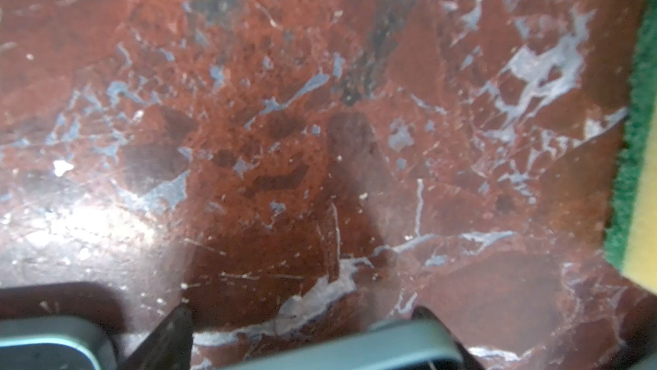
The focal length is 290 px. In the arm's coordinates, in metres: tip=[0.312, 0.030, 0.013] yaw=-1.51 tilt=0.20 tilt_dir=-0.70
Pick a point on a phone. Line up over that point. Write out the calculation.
Phone: pixel (296, 363)
Where the gripper would land: (289, 301)
Offset right in the picture ≈ -0.004 m
Offset up in the picture ≈ 0.024 m (measured in the arm's xy plane; from this camera angle, the point appears below the landing spot)
Picture right, in the arm's axes = (cos(yaw), sin(yaw)) = (cos(-1.51), sin(-1.51)) = (0.061, -0.998)
Picture up, in the arm's axes = (-sin(yaw), cos(yaw)) = (0.998, 0.061)
Move = offset right × picture right + offset up × picture up = -0.004 × (0.061, -0.998) + 0.024 × (0.998, 0.061) = (0.024, 0.005) m
Target = tip + move = (0.312, 0.030) + (0.024, 0.005) = (0.336, 0.035) m
Distance to move = √(0.024² + 0.005²) = 0.025 m
Lined up before the move (within 0.02 m)? 0.025 ≥ 0.02, so no
